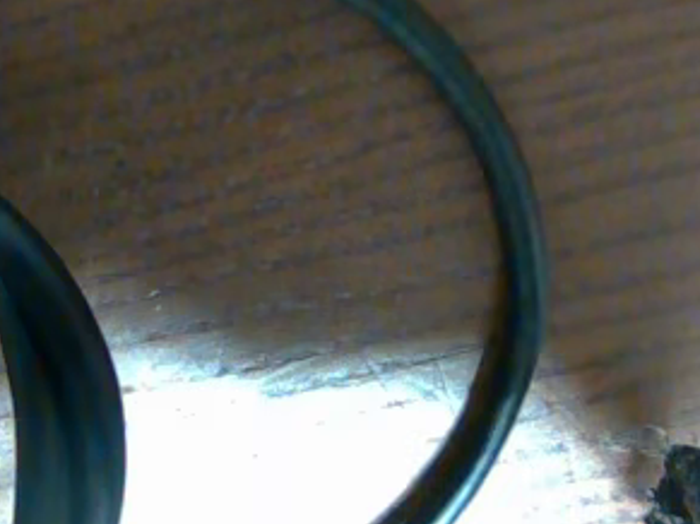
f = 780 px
lens-to-point (602, 27) distance:
85 mm
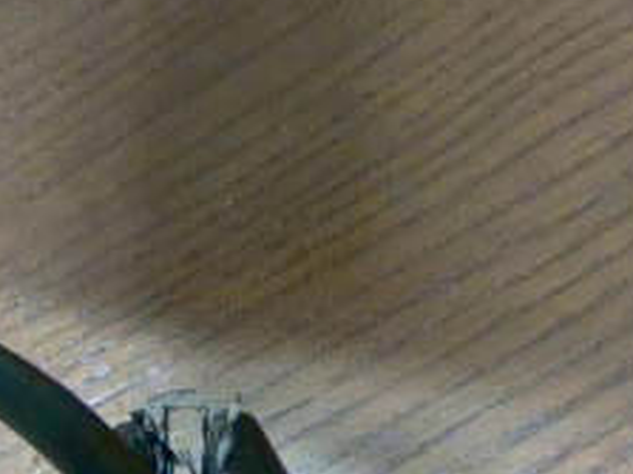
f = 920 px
lens-to-point (146, 342) distance:
158 mm
